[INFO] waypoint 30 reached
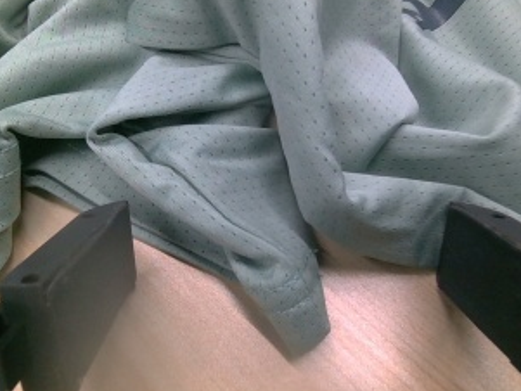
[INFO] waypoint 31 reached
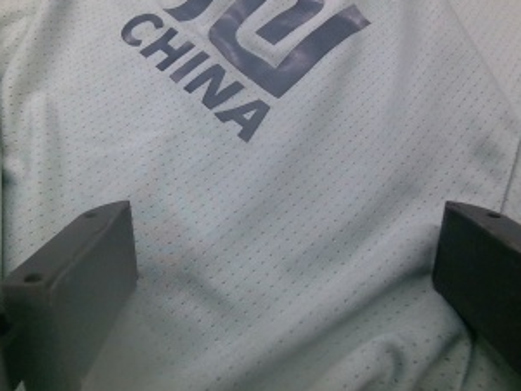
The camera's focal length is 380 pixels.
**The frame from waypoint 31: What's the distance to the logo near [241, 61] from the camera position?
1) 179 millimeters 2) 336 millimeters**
1)

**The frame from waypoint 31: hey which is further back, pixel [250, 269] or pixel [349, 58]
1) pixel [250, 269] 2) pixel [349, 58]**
2)

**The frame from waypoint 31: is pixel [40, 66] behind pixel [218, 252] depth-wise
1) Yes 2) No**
1)

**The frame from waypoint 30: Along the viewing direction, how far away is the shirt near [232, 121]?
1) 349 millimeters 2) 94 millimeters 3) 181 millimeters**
2)

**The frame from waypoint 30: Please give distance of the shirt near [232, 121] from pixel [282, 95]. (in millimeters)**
17 millimeters

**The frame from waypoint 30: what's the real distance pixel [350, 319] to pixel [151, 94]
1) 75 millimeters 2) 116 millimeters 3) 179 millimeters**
1)

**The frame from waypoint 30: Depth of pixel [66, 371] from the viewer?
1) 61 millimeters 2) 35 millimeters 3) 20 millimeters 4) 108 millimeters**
1)

